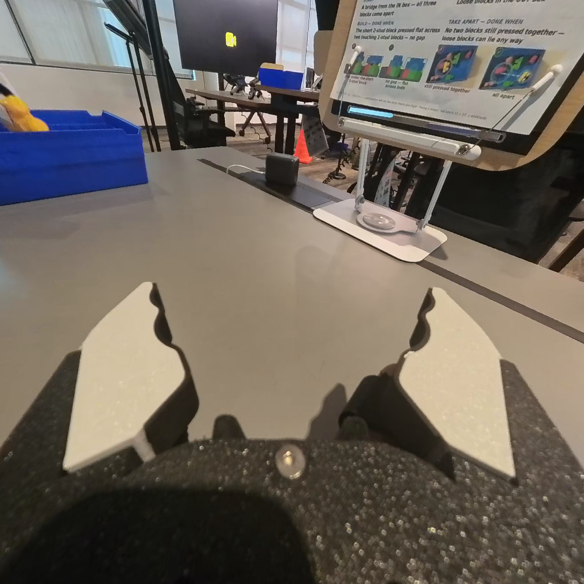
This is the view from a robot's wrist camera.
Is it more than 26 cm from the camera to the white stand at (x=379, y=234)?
yes
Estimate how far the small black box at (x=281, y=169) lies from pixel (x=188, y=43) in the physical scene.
414.6 cm
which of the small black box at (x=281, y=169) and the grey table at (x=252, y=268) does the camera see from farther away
the small black box
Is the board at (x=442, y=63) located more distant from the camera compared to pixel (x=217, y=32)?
no
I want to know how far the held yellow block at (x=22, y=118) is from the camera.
40.7 cm
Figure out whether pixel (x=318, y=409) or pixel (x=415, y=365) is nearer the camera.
pixel (x=415, y=365)
